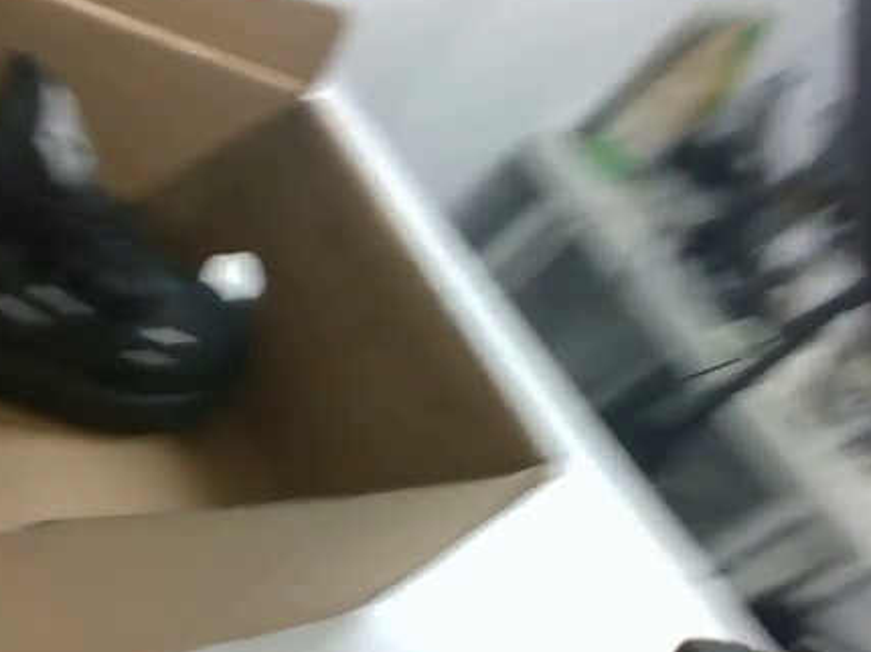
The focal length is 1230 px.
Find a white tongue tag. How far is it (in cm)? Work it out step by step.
Location: (63, 146)
Edges: (42, 86), (77, 185)
Size in the image = sqrt((77 - 42)^2 + (185 - 86)^2) = 105 px
Real size ≈ 3.7 cm
Distance from the camera = focal length * real size / size in the image = 1230 * 3.7 / 105 = 43.3 cm
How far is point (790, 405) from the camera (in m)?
1.533
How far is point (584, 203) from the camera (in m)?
1.516
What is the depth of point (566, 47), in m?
1.389
